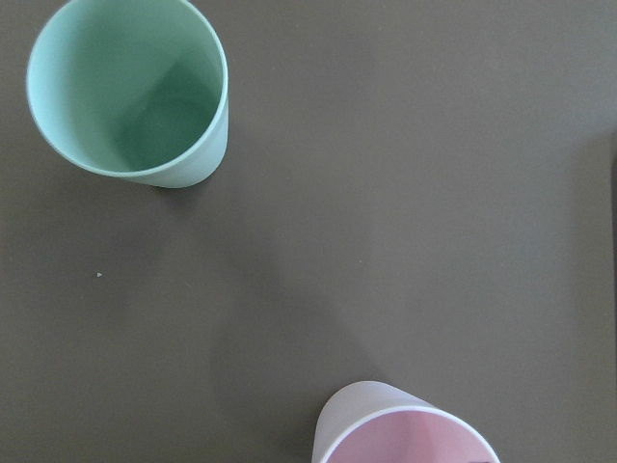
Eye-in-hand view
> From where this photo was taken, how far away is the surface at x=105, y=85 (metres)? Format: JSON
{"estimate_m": 0.217}
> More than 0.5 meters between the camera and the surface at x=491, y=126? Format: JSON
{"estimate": false}
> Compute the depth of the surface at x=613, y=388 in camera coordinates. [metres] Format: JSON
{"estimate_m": 0.258}
